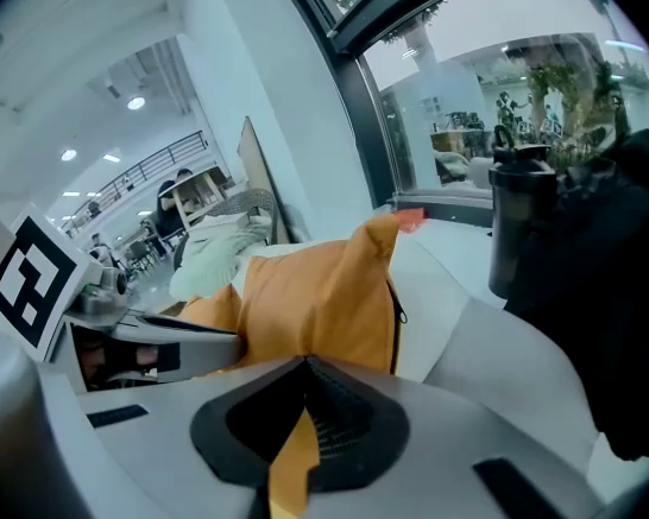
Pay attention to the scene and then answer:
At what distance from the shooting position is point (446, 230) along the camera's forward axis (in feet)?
1.46

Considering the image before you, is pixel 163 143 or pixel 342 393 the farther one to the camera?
pixel 163 143

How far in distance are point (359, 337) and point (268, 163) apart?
852 mm

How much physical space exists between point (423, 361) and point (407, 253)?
0.13 metres

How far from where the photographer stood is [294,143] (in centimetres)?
48.3

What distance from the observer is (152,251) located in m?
3.41

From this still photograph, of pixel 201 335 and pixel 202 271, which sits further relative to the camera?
pixel 202 271

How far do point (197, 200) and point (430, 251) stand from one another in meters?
2.15

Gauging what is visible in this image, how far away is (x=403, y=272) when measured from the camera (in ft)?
0.69

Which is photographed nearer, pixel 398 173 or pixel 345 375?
pixel 345 375

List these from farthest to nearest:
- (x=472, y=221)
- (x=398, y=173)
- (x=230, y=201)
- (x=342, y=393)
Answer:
(x=230, y=201) → (x=398, y=173) → (x=472, y=221) → (x=342, y=393)

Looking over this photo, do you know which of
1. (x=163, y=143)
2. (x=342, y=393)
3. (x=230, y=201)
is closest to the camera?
(x=342, y=393)

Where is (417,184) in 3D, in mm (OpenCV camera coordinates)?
(421, -336, 738)

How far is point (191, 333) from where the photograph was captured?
97mm

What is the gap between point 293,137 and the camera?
18.74 inches

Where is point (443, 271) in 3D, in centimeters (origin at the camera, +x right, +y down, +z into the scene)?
(14.6, 1.3, 20.0)

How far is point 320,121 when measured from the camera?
497 millimetres

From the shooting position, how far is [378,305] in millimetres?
111

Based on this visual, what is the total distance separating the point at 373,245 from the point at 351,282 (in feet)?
0.09

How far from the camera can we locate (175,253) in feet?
2.17

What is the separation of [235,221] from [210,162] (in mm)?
6290

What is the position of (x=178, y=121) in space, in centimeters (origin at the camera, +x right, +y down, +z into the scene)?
(-454.7, -456.0, 389.8)

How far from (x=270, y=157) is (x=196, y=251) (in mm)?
480
